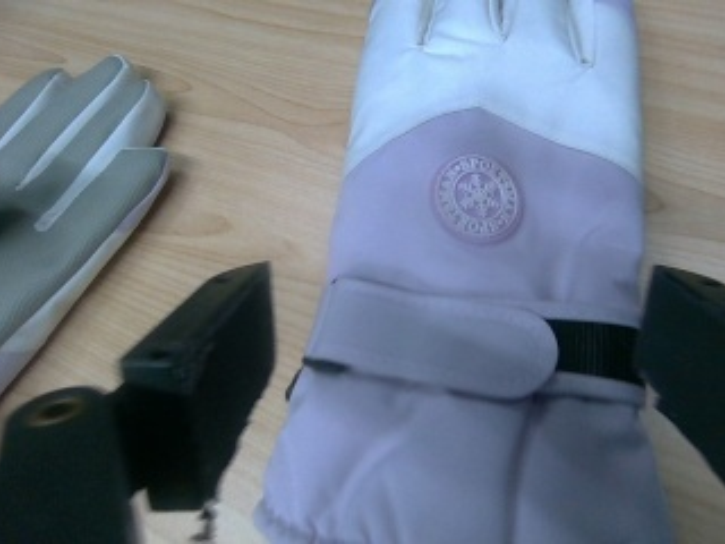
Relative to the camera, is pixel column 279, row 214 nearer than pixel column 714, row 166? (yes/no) No.
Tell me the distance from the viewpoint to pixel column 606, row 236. Depth: 14.2 cm.
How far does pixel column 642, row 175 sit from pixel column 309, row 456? ~13.4 cm
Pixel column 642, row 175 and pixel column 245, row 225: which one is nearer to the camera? Pixel column 642, row 175 is closer to the camera.
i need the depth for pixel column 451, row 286 That's 14.4 cm.
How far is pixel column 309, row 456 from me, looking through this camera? It's about 14.4 cm away.
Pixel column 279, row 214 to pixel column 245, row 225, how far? Roughly 1.6 cm in a straight line.
